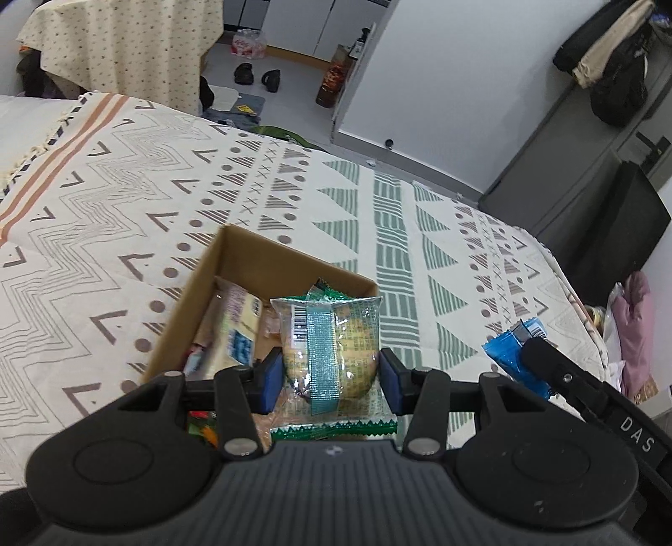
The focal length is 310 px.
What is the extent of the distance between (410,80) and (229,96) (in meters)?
0.977

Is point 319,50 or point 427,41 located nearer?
point 427,41

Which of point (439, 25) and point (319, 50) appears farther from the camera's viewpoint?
point (319, 50)

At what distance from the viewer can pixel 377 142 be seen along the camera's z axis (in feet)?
4.906

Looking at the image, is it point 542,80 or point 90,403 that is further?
point 542,80

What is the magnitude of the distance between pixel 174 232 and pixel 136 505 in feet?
1.248

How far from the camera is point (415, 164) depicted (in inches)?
60.76

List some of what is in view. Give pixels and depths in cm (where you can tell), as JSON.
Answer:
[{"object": "green-edged clear snack packet", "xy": [327, 335]}, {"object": "pale yellow packet", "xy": [237, 327], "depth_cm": 26.4}, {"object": "open cardboard box", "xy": [235, 268], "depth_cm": 29.7}]

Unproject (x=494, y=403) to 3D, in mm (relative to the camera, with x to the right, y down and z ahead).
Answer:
(45, 34, 74)

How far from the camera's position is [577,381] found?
0.120m

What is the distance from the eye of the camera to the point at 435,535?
0.036 m

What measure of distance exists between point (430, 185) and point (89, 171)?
1.576 meters

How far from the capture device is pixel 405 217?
535mm

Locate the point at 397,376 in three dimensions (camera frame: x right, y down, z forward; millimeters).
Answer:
(24, 36, 111)

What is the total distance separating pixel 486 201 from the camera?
163.3 cm

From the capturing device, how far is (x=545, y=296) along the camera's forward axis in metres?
0.536

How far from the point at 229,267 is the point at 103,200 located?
25.2 cm

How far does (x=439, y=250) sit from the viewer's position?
509 millimetres
